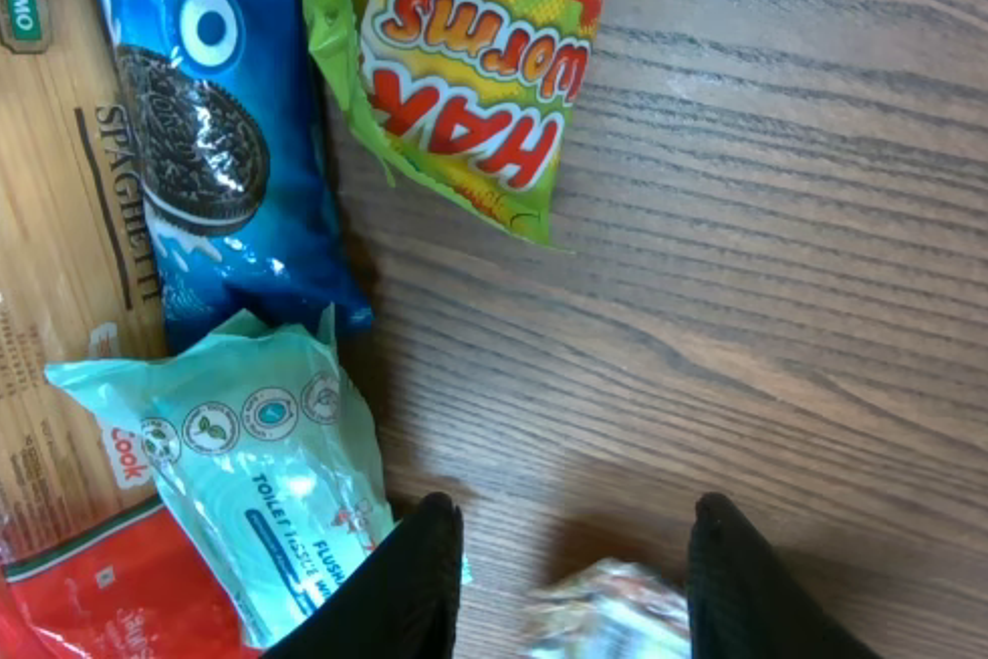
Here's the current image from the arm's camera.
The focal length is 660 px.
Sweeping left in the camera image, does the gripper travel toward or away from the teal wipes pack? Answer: Toward
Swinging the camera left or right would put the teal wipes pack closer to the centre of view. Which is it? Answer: Left
